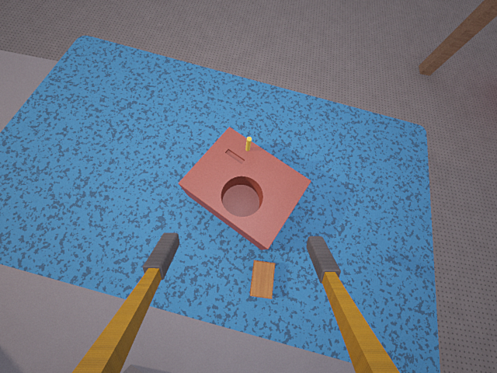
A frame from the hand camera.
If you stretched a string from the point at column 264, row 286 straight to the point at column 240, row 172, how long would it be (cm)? 14.7cm
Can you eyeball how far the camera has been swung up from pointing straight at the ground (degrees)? 19 deg
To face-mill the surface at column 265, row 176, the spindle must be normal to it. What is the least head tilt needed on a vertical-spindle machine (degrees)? 0 deg
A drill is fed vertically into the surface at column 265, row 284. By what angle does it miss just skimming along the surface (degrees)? 90 deg
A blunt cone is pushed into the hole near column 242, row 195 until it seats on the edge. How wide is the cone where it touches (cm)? 5.2cm
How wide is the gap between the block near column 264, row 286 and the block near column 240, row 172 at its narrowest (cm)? 1.4cm
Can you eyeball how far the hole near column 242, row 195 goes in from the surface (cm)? 3.3cm
